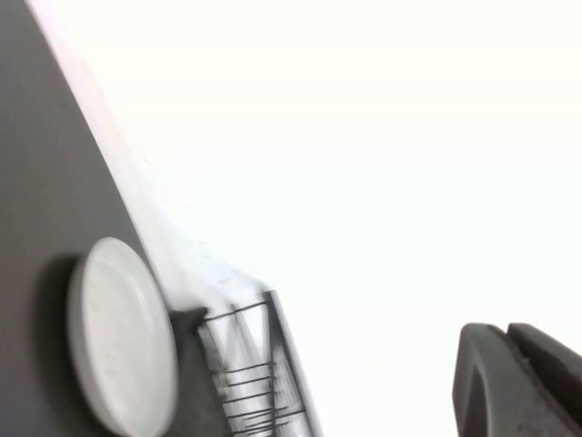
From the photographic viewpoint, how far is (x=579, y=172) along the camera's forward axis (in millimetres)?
697

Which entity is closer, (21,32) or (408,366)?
(21,32)

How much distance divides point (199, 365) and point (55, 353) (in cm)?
33.9

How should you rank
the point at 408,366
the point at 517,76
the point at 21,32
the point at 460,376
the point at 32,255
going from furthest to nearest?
the point at 408,366
the point at 517,76
the point at 21,32
the point at 32,255
the point at 460,376

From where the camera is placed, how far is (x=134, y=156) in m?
0.653

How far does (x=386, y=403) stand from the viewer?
0.836m

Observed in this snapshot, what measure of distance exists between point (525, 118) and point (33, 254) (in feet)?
1.821

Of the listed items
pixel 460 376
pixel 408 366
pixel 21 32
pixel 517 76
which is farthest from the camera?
pixel 408 366

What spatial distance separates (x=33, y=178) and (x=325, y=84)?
334 mm

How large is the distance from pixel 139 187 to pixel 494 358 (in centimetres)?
61.8

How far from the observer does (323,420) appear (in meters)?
0.845

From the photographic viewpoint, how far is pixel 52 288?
0.436m

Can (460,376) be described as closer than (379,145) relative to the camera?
Yes

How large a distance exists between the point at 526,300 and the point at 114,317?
0.559m

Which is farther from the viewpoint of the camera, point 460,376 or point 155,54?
point 155,54

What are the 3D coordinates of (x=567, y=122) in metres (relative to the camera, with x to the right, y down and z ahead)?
(0.338, -0.125, 0.669)

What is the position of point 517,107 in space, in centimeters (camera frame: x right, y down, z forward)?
(27.2, -14.0, 65.6)

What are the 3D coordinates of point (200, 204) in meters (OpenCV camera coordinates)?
(-0.109, -0.027, 0.685)

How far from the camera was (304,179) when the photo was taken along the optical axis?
0.683 metres

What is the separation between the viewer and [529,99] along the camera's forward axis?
652mm

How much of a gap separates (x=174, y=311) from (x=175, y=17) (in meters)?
0.369

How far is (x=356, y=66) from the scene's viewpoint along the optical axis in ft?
2.066

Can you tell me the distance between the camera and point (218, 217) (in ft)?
2.276
